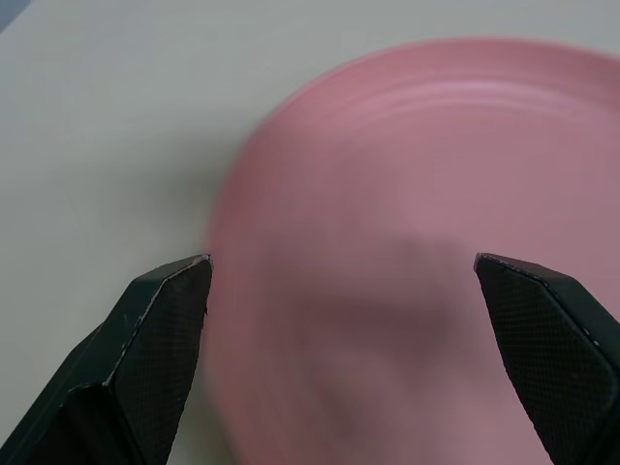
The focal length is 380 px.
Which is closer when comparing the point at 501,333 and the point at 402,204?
the point at 501,333

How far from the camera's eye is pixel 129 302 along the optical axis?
0.069 m

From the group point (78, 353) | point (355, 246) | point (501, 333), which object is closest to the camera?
point (78, 353)

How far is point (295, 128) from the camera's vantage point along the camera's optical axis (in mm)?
156

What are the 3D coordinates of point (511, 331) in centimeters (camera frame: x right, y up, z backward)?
(4.5, -2.2, -8.6)

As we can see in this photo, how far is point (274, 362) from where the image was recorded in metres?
0.114

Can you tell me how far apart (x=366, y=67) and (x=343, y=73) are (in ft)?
0.034

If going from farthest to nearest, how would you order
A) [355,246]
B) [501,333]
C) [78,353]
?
[355,246], [501,333], [78,353]

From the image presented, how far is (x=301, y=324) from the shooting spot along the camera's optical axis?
0.389 feet

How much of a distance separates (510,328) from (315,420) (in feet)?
0.182

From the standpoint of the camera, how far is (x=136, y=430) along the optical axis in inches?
2.39

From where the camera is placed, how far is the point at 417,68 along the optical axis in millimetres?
164

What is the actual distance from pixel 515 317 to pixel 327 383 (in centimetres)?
5.3

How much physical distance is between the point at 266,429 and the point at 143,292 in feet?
0.188

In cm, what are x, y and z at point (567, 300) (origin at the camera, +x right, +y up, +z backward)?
(4.7, -1.2, -6.9)

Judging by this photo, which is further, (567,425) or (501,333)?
(501,333)

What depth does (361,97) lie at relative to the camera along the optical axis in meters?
0.162

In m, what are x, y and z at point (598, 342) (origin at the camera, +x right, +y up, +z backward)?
(0.046, -0.017, -0.060)

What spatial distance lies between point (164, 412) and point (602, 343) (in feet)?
0.248

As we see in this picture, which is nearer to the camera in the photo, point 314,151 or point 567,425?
point 567,425

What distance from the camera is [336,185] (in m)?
0.147

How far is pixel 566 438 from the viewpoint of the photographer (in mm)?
66

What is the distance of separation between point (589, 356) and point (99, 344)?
0.079 metres
